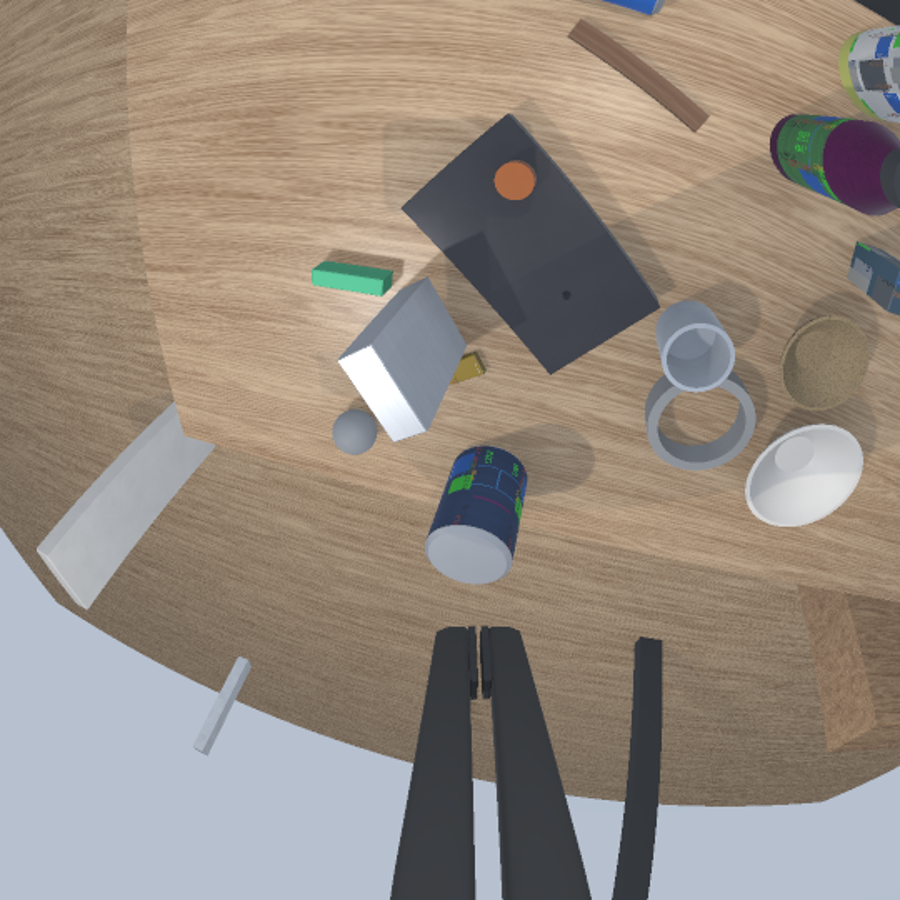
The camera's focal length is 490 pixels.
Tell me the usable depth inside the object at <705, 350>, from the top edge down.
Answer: about 4.2 cm
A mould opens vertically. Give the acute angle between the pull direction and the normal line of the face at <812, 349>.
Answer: about 0 degrees
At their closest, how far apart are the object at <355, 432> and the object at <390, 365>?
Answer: about 8.9 cm
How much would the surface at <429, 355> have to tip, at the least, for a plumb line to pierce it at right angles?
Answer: about 90 degrees
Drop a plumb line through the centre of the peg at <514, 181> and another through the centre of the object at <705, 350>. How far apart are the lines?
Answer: about 17.1 cm
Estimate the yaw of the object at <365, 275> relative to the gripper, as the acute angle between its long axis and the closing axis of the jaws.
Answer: about 7 degrees
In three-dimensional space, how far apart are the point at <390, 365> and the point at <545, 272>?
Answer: about 12.8 cm
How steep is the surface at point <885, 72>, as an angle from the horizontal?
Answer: about 90 degrees
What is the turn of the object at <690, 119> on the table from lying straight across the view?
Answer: about 32 degrees
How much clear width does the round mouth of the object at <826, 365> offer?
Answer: about 7.6 cm
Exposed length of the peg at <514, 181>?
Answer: about 1.7 cm
